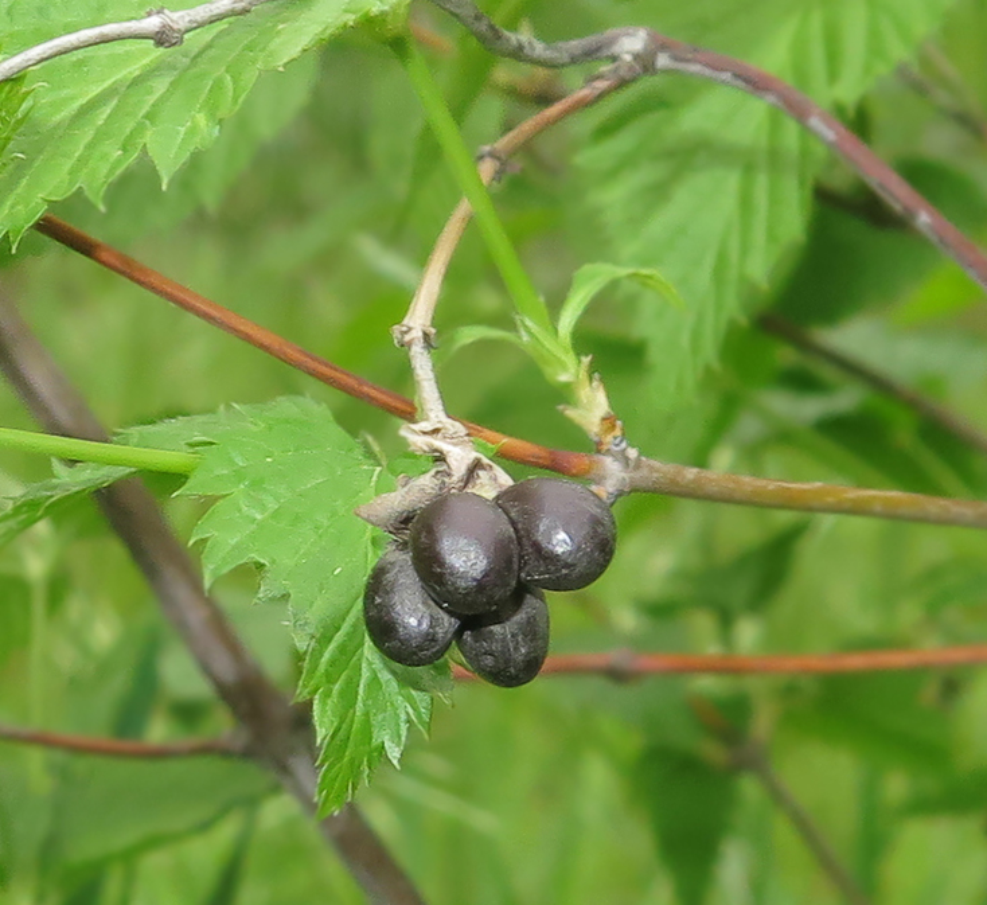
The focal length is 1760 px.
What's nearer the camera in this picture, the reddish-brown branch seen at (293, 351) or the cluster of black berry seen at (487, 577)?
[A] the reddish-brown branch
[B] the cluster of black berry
[B]

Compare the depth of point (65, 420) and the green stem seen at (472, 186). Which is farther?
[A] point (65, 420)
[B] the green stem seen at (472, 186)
[A]

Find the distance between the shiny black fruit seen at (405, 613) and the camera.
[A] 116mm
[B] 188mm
[A]

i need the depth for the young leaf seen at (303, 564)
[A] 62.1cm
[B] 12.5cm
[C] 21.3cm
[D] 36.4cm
[B]

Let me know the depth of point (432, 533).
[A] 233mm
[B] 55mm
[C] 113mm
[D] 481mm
[C]

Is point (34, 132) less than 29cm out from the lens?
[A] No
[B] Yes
[B]

